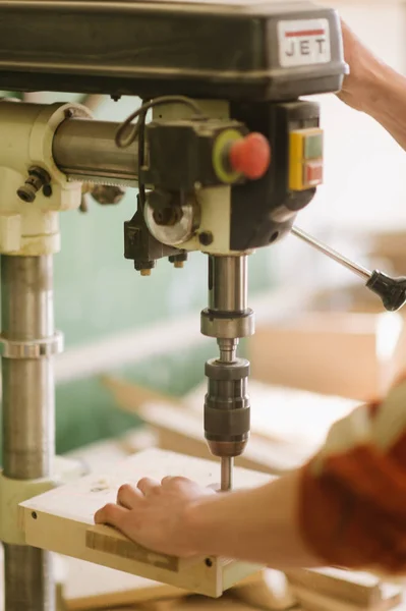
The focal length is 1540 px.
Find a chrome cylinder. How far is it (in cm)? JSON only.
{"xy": [94, 151], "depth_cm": 169.8}
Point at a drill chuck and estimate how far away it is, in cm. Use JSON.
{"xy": [227, 407], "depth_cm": 168.5}
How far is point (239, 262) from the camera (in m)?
1.67
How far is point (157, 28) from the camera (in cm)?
158.5
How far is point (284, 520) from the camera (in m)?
1.47
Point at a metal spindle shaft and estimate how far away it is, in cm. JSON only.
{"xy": [227, 473], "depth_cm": 174.4}
